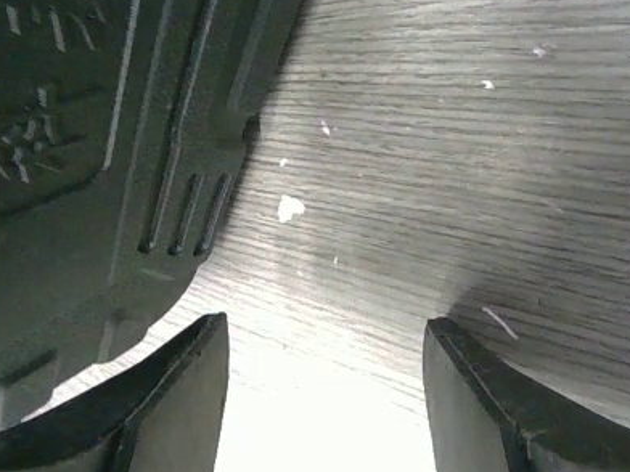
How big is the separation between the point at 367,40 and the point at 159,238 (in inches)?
2.68

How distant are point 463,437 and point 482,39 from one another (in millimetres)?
74

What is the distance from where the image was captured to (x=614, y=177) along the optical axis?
112mm

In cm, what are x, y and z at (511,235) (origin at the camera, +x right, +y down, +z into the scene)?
(4.1, 0.0, 12.9)

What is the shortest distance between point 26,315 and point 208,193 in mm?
56

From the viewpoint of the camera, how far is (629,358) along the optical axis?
11.9 cm

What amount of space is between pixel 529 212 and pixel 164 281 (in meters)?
0.097

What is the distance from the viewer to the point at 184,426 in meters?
0.104

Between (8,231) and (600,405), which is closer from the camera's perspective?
(8,231)

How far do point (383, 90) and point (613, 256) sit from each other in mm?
60

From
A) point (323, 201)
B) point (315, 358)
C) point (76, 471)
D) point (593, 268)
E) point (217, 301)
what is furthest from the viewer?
point (217, 301)

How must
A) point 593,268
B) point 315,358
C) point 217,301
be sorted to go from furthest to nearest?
point 217,301 > point 315,358 > point 593,268

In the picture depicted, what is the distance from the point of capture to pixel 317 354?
0.184m

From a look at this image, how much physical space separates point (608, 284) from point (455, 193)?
0.036 metres

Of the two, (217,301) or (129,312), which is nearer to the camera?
(129,312)

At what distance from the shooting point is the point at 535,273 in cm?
12.8

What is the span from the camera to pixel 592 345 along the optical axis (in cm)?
12.4

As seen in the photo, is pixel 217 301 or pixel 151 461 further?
pixel 217 301

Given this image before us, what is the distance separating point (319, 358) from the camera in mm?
184

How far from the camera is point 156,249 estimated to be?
159 millimetres

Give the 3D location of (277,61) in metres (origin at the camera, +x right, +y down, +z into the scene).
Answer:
(-0.009, -0.042, 0.154)

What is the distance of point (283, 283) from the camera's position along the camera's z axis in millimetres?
185

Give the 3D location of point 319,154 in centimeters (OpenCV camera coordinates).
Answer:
(0.1, -2.0, 16.0)
